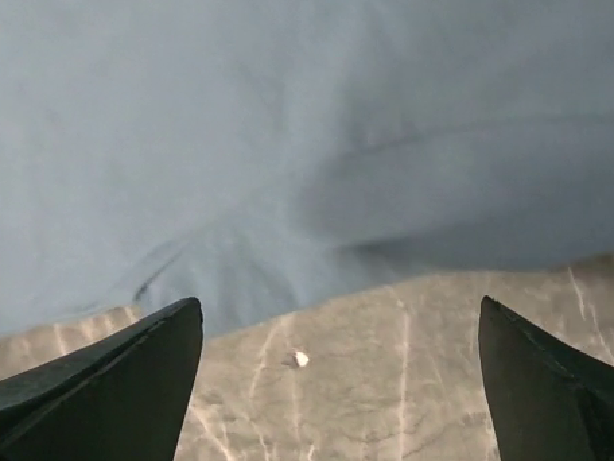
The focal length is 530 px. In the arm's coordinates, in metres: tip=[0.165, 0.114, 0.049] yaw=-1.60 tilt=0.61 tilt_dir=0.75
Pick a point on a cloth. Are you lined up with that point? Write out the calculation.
Cloth: pixel (263, 123)
Spot straight below the gripper: (396, 253)
Gap right in the image ≈ -0.051 m
Gap up in the image ≈ 0.040 m
Image right, in the arm's axes = (cos(yaw), sin(yaw)) = (cos(-1.60), sin(-1.60)) = (-0.029, -1.000)
Image up, in the arm's axes = (-sin(yaw), cos(yaw)) = (1.000, -0.029)
Move = gap right × image right + gap up × image up = -0.051 × (-0.029, -1.000) + 0.040 × (1.000, -0.029) = (0.041, 0.050) m
Target = tip + move = (0.165, 0.114) + (0.041, 0.050) = (0.206, 0.164) m
Distance to move = √(0.041² + 0.050²) = 0.065 m
Lined up (within 0.02 m)? 0.065 ≥ 0.02, so no
